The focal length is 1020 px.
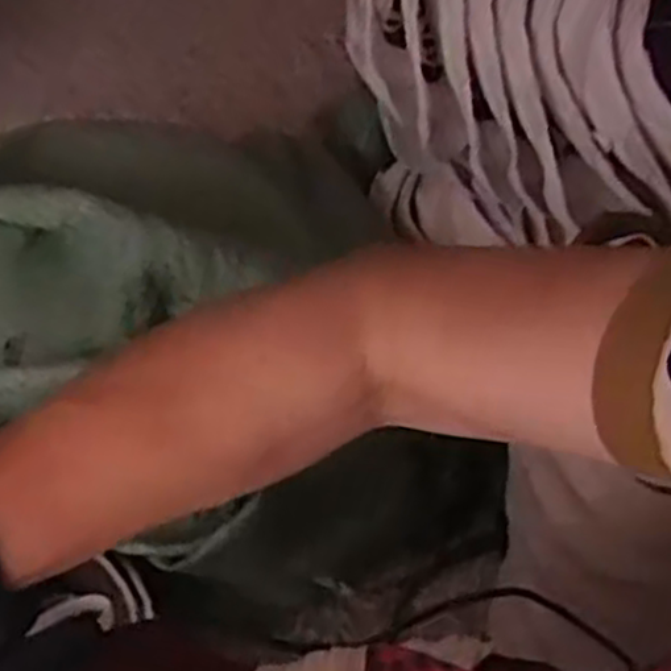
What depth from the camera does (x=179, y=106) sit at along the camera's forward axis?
4.261 feet

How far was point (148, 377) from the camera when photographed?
33.1cm

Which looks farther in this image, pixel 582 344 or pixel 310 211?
pixel 310 211

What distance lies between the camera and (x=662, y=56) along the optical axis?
804 mm

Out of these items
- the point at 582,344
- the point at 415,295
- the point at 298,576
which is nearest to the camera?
the point at 582,344

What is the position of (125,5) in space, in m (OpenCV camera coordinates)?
(-0.324, -0.511, 1.587)

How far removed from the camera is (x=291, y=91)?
52.59 inches

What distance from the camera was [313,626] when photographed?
837 millimetres

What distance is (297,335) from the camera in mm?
337

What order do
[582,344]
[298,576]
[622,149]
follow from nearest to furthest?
[582,344] → [622,149] → [298,576]

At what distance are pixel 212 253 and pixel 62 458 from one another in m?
0.481

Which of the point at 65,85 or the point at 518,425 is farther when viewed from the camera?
the point at 65,85

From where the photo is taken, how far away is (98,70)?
142.3 cm

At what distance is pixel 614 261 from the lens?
1.017 feet

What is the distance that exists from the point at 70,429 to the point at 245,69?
3.449ft

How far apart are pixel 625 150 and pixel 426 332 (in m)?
0.475

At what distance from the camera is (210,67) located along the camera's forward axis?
1.287 metres

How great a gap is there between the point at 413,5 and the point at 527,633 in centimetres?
50.7

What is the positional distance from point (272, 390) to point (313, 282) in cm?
4.1

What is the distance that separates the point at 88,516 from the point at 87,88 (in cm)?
119.0

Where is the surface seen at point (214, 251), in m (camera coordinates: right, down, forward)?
(-0.094, -0.066, 0.794)

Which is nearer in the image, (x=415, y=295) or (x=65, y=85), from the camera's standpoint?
(x=415, y=295)

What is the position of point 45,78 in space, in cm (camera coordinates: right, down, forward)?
(-39.4, -35.1, 140.7)
